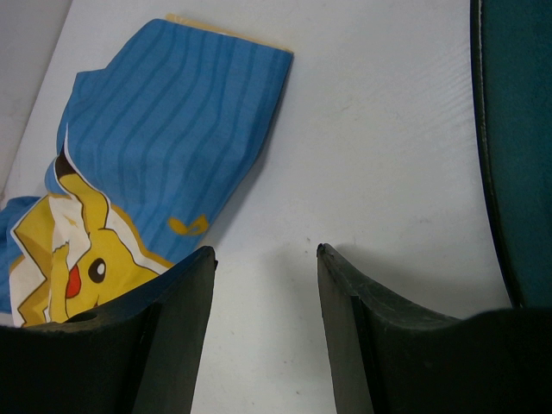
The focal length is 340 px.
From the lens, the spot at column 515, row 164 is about 9.4 centimetres away.
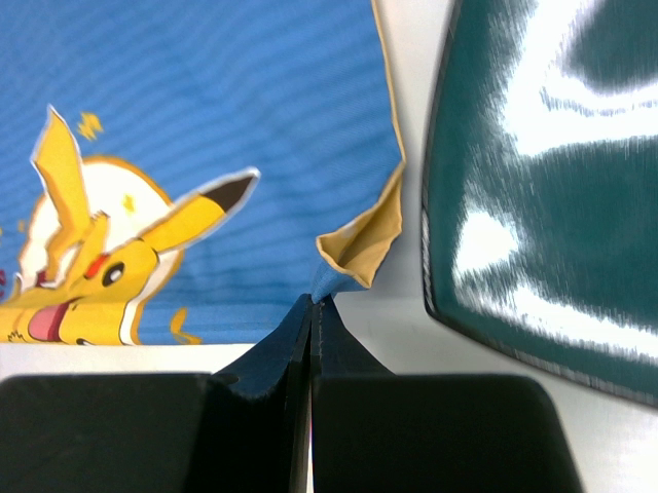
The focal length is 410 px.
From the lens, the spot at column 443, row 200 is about 16.0 centimetres away.
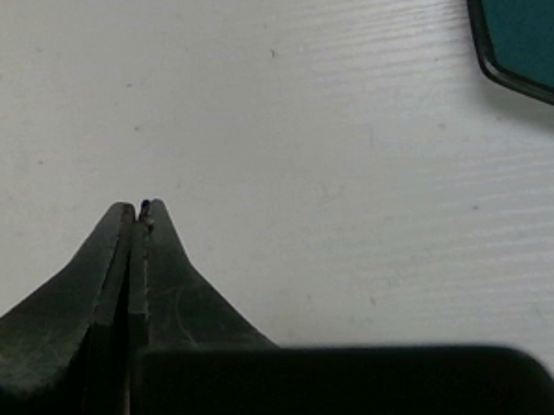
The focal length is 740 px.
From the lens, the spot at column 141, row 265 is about 10.8 centimetres away.
